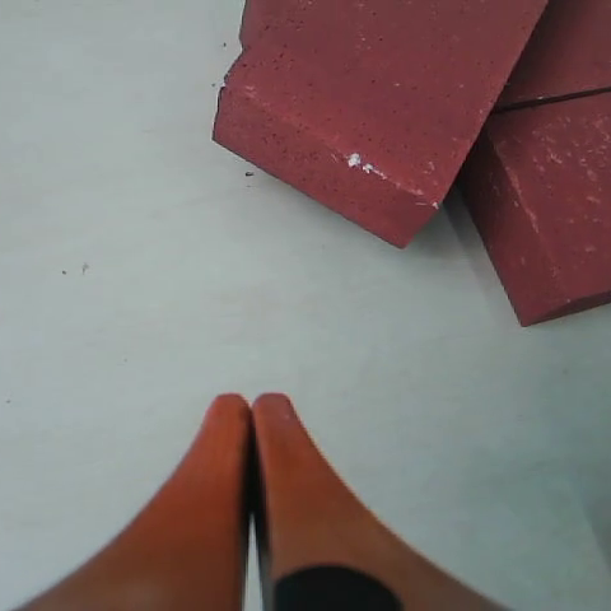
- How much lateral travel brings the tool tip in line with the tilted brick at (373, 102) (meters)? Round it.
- right: 0.06 m
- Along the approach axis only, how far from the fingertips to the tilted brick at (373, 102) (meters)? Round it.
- 0.22 m
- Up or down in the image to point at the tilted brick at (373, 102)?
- up
